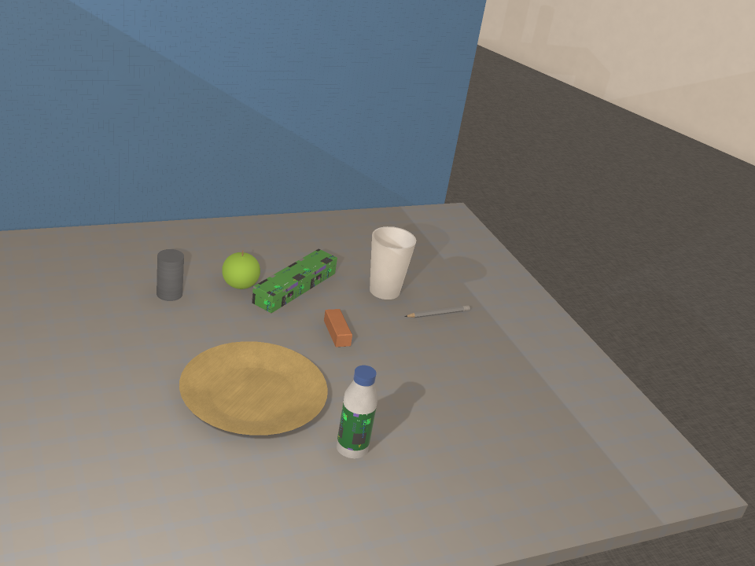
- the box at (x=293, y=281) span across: 0.05 meters
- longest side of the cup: 0.13 meters
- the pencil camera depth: 1.66 meters
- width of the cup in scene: 0.07 meters
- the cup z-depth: 1.63 meters
